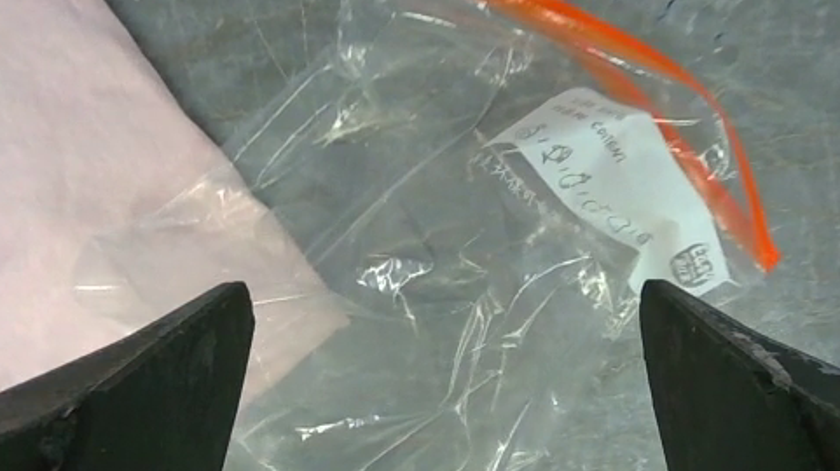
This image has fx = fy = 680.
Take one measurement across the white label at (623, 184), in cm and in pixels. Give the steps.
Physical size ≈ 11.7 cm
Endpoints: (546, 105), (722, 284)
Size in pixels = √((722 - 546)² + (284 - 105)²) = 251 px
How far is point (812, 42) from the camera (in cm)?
36.7
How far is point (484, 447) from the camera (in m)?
0.336
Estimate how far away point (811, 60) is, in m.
0.367
